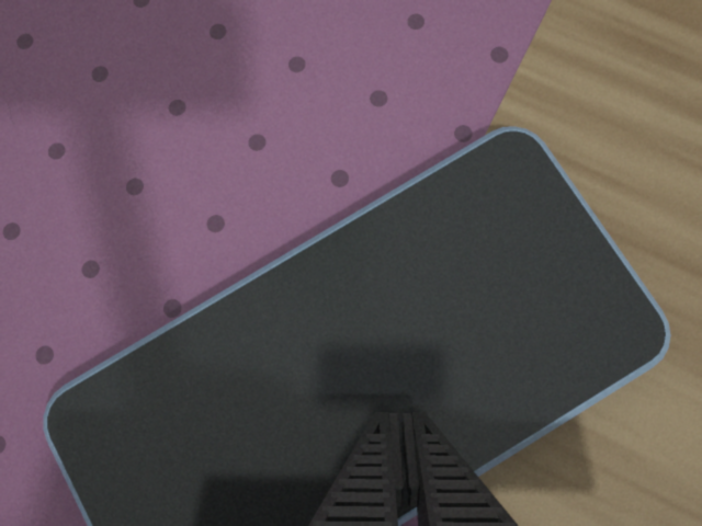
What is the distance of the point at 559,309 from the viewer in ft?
0.536

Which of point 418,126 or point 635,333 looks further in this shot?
point 418,126

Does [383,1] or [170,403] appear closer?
[170,403]

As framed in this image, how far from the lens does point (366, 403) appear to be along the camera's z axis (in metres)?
0.162

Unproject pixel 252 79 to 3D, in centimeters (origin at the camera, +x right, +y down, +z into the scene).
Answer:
(-3.0, -5.6, 18.8)

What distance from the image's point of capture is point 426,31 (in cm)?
18.8

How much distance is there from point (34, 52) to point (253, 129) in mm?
75

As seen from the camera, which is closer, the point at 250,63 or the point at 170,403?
the point at 170,403

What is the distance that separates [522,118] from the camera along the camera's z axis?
18.2cm

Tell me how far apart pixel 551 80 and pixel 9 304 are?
6.79 inches

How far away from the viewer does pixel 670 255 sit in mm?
173

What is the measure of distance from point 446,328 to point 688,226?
2.98 inches

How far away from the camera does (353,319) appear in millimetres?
166

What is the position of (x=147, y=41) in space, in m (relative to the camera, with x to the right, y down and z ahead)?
(-0.063, -0.069, 0.192)

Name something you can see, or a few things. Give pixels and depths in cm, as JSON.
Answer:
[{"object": "phone", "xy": [358, 333], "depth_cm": 16.5}]

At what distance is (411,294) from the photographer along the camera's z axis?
16.6 cm

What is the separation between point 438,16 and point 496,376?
0.109 meters

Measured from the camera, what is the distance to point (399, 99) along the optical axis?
185 mm
